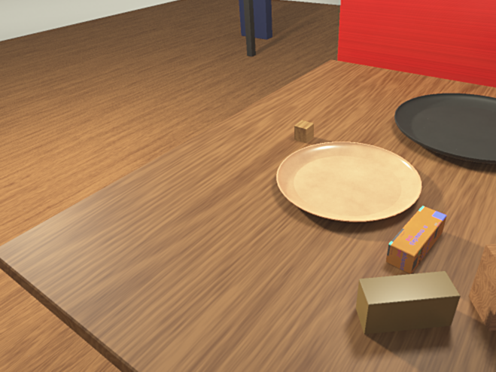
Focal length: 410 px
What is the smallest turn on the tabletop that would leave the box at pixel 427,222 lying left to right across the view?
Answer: Around 46 degrees.
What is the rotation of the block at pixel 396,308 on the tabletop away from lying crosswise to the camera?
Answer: Around 2 degrees.
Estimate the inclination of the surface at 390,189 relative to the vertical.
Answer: Around 90 degrees.
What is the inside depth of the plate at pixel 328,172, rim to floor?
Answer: Around 1.3 centimeters.
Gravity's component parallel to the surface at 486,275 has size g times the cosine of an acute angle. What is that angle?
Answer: Around 0 degrees.
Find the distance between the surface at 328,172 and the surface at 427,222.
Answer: Around 18.9 centimeters.
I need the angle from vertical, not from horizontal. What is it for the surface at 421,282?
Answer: Around 90 degrees.
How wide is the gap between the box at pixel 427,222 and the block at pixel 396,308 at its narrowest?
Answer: Around 3.9 centimeters.
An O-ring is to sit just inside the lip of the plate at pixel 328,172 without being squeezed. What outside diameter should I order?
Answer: Around 21.2 centimeters.
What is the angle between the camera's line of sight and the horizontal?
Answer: Around 34 degrees.
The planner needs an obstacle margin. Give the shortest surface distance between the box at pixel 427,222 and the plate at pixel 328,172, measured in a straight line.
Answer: Around 1.8 centimeters.
